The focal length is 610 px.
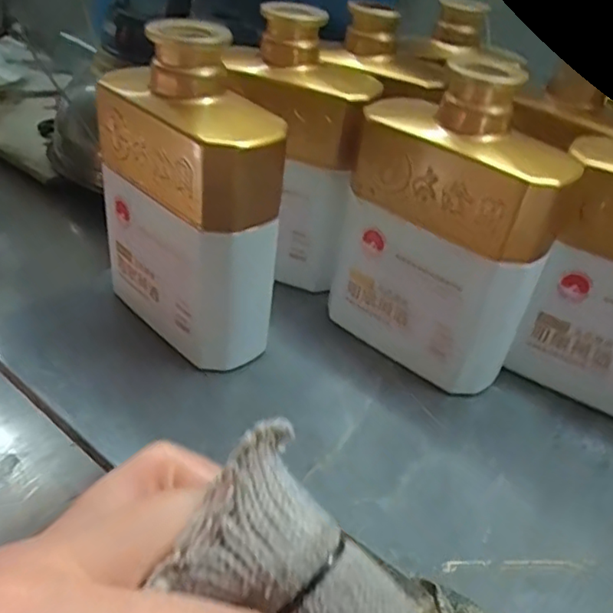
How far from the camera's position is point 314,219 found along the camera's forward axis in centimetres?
37.6

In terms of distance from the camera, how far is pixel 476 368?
34.4 centimetres

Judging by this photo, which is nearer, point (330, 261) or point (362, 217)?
point (362, 217)

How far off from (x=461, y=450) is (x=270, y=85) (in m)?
0.225

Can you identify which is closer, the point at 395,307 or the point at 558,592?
the point at 558,592

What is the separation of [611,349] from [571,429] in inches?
1.96

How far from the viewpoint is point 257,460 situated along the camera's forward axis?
127 mm

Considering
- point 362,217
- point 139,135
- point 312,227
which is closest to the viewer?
point 139,135

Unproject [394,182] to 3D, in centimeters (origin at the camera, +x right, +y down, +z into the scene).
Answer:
(4.6, -6.4, 31.6)

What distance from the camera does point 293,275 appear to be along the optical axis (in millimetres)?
411

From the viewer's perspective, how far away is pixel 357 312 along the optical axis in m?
0.371

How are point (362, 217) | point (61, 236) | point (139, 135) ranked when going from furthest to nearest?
point (61, 236), point (362, 217), point (139, 135)

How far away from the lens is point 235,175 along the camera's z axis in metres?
0.274

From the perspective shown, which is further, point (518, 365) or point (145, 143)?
point (518, 365)

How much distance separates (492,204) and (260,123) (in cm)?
11.4

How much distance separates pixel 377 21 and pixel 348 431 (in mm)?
248

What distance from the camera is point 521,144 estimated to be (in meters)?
0.295

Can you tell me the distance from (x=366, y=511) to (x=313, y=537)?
0.543 ft

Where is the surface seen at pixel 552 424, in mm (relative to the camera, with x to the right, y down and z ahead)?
(139, 67, 343)

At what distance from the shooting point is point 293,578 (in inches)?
4.67

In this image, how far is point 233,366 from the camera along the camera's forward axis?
347 mm

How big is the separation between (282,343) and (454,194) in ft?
0.465

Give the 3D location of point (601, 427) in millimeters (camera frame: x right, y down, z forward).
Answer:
(167, 69, 344)
